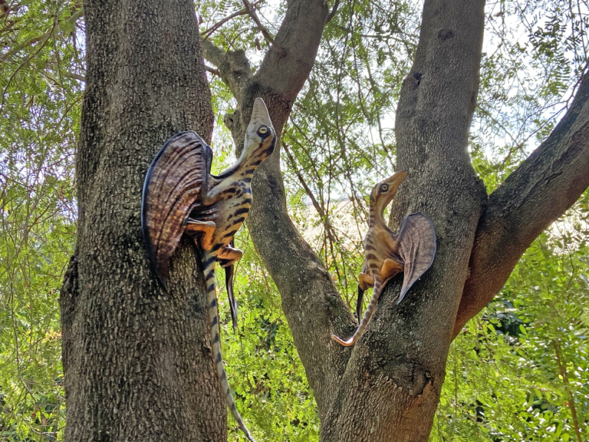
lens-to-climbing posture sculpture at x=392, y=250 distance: 7.1 ft
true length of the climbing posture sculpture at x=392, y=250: 1.6 ft
